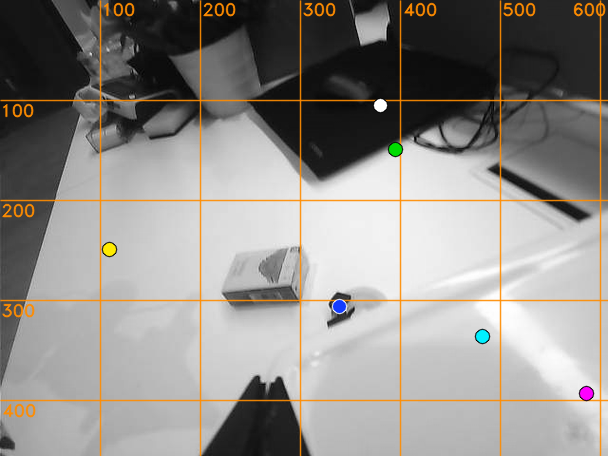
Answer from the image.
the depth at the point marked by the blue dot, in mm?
370 mm
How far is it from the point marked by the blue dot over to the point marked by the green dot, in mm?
282 mm
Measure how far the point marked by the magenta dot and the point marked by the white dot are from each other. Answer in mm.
473 mm
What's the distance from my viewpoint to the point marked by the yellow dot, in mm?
604 mm
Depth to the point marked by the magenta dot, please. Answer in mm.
268 mm
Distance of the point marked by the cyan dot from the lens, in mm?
319 mm
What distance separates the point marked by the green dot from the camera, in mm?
576 mm
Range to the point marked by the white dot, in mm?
641 mm
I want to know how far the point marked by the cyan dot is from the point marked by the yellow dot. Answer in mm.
498 mm
